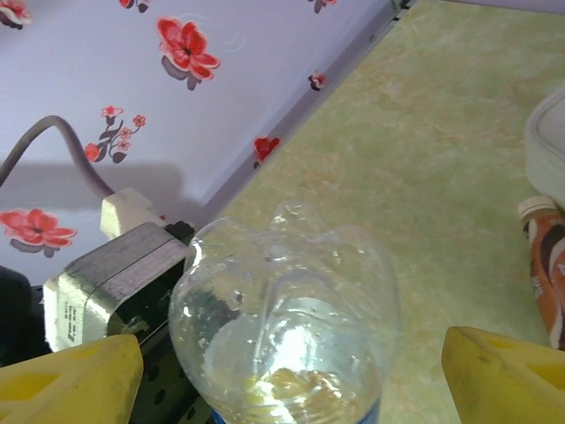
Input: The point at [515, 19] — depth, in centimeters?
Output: Estimated at 50.2 cm.
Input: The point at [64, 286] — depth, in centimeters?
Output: Estimated at 10.7 cm.
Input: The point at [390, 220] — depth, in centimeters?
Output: Estimated at 47.2 cm.
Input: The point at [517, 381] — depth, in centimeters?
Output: Estimated at 6.4 cm.
